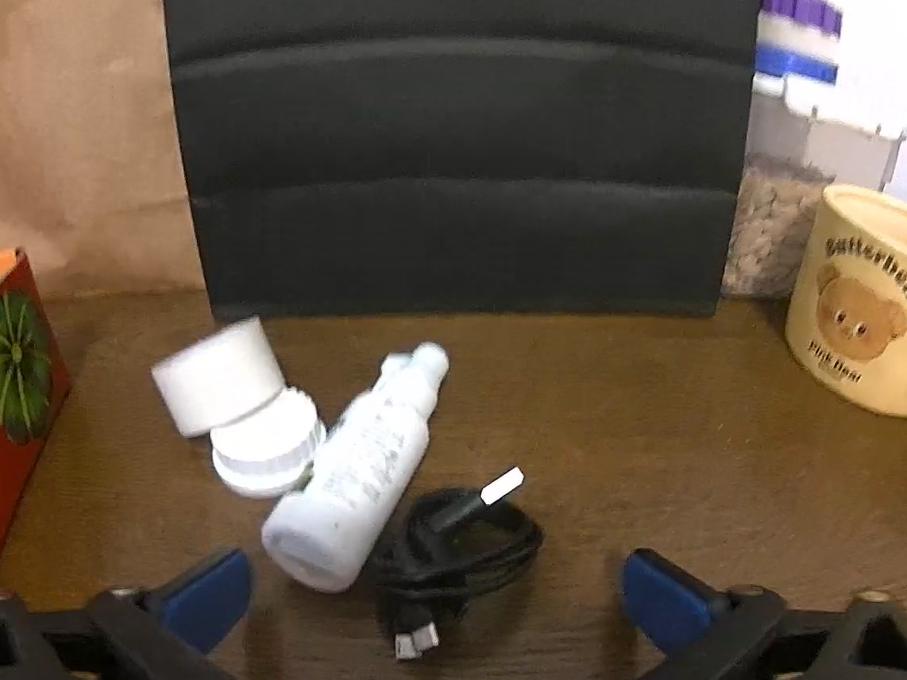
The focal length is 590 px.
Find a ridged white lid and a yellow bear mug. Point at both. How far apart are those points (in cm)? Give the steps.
Ridged white lid: at (264, 449), depth: about 18.8 cm
Yellow bear mug: at (882, 310), depth: about 19.5 cm
Offset in the image plane: about 25.0 cm
Depth offset = 19.5 - 18.8 = 0.7 cm
Distance = sqrt(offset in the image plane^2 + depth offset^2) = sqrt(25.0^2 + 0.7^2) = 25.0 cm
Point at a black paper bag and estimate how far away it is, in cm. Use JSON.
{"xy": [461, 79], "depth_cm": 21.7}
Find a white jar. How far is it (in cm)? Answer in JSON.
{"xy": [217, 377], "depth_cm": 19.1}
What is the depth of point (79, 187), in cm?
27.5
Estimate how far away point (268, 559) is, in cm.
17.2
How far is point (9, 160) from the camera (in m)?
0.27
